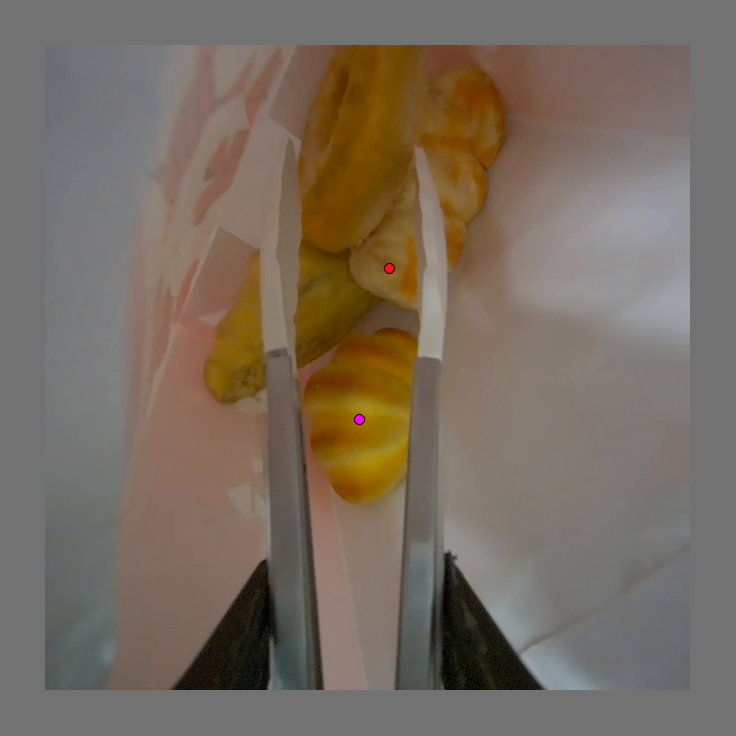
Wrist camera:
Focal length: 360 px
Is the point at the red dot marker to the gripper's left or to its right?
Right
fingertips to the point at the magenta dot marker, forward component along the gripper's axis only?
7.7 cm
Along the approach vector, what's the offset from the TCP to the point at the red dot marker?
10.5 cm
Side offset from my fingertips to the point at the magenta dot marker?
0.3 cm right
